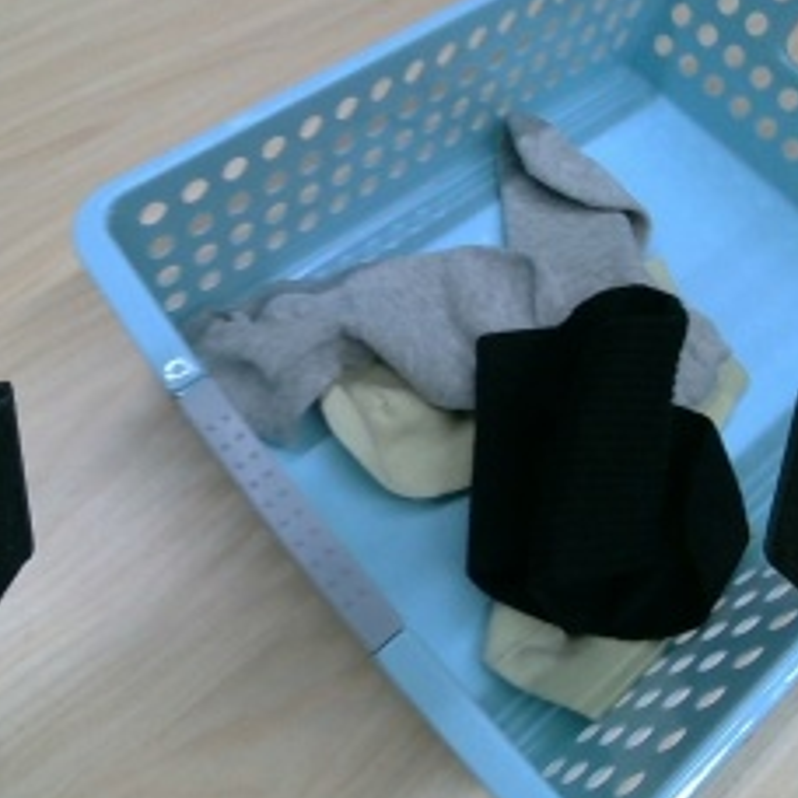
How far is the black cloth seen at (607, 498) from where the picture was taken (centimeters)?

Approximately 21.4 cm.

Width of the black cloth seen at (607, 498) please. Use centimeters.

About 8.0 cm.

